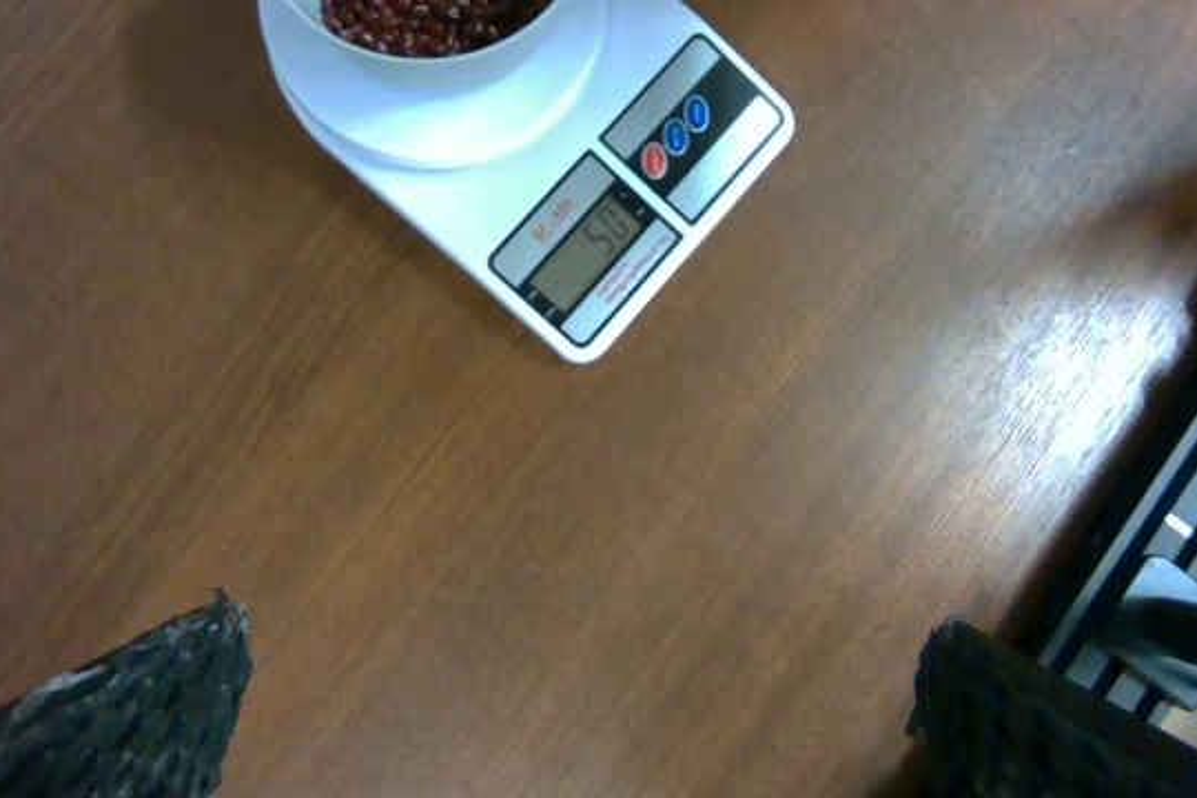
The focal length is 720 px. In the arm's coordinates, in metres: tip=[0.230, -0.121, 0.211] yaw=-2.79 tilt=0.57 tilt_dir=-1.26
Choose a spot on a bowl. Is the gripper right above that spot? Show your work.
Bowl: at (444, 74)
Where the gripper would land: (579, 534)
Gap right in the picture ≈ -0.053 m
Gap up in the picture ≈ 0.170 m
Picture right, in the arm's axes = (cos(yaw), sin(yaw)) = (cos(-2.79), sin(-2.79)) = (-0.939, -0.344)
Picture up, in the arm's axes = (-sin(yaw), cos(yaw)) = (0.344, -0.939)
Move = gap right × picture right + gap up × picture up = -0.053 × (-0.939, -0.344) + 0.170 × (0.344, -0.939) = (0.108, -0.141) m
New position = tip + move = (0.230, -0.121) + (0.108, -0.141) = (0.338, -0.262) m
Distance to move = √(0.108² + (-0.141)²) = 0.178 m
Lined up (within 0.02 m)? 0.178 ≥ 0.02, so no
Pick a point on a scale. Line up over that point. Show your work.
Scale: at (566, 174)
Where the gripper would land: (579, 534)
Gap right in the picture ≈ -0.009 m
Gap up in the picture ≈ 0.153 m
Picture right, in the arm's axes = (cos(yaw), sin(yaw)) = (cos(-2.79), sin(-2.79)) = (-0.939, -0.344)
Picture up, in the arm's axes = (-sin(yaw), cos(yaw)) = (0.344, -0.939)
Move = gap right × picture right + gap up × picture up = -0.009 × (-0.939, -0.344) + 0.153 × (0.344, -0.939) = (0.061, -0.141) m
New position = tip + move = (0.230, -0.121) + (0.061, -0.141) = (0.291, -0.262) m
Distance to move = √(0.061² + (-0.141)²) = 0.154 m
Lined up already (within 0.02 m)? 0.154 ≥ 0.02, so no
